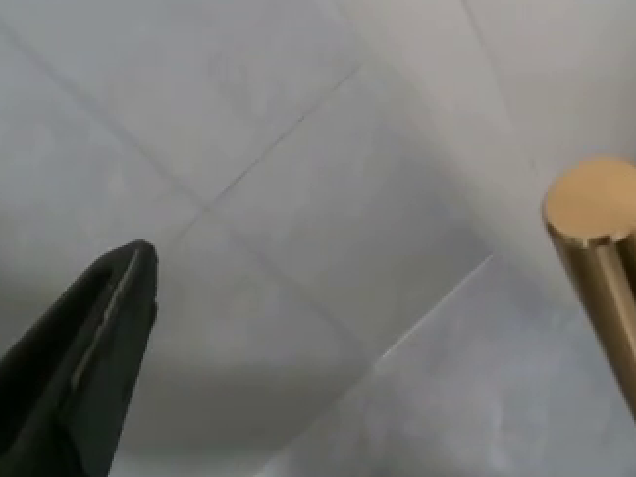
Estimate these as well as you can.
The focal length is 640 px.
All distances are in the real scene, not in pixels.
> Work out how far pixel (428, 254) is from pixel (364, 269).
85mm
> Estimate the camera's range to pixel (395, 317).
802mm
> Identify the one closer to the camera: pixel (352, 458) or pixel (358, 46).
pixel (358, 46)
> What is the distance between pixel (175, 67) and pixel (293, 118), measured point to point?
112mm
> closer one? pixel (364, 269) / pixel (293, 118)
pixel (293, 118)
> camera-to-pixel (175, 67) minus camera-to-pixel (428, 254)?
-245mm
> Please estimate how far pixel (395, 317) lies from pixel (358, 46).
362mm
